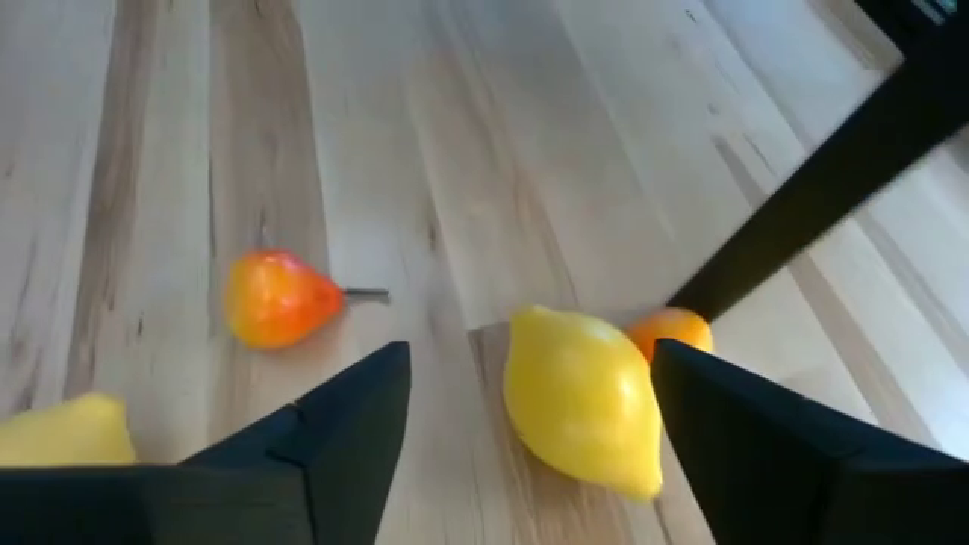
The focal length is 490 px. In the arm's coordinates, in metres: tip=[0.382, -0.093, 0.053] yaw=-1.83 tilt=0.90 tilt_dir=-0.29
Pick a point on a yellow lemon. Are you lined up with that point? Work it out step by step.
Yellow lemon: pixel (583, 397)
Where the gripper would land if it went straight down: (527, 402)
Offset right in the picture ≈ 0.015 m
Offset up in the picture ≈ 0.000 m
Picture right, in the arm's axes = (cos(yaw), sin(yaw)) = (cos(-1.83), sin(-1.83)) = (-0.256, -0.967)
Picture up, in the arm's axes = (-sin(yaw), cos(yaw)) = (0.967, -0.256)
Move = offset right × picture right + offset up × picture up = 0.015 × (-0.256, -0.967) + 0.000 × (0.967, -0.256) = (-0.004, -0.015) m
Goal = tip + move = (0.382, -0.093) + (-0.004, -0.015) = (0.378, -0.108) m
Length of the move = √((-0.004)² + (-0.015)²) = 0.016 m
Lined up (within 0.02 m)? 0.016 < 0.02, so yes
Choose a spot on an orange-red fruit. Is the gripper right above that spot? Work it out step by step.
Orange-red fruit: pixel (280, 297)
Where the gripper would land if it went straight down: (527, 402)
Offset right in the picture ≈ -0.076 m
Offset up in the picture ≈ 0.033 m
Picture right, in the arm's axes = (cos(yaw), sin(yaw)) = (cos(-1.83), sin(-1.83)) = (-0.256, -0.967)
Picture up, in the arm's axes = (-sin(yaw), cos(yaw)) = (0.967, -0.256)
Move = offset right × picture right + offset up × picture up = -0.076 × (-0.256, -0.967) + 0.033 × (0.967, -0.256) = (0.051, 0.065) m
Goal = tip + move = (0.382, -0.093) + (0.051, 0.065) = (0.433, -0.028) m
Length of the move = √(0.051² + 0.065²) = 0.083 m
Lined up (within 0.02 m)? 0.083 ≥ 0.02, so no
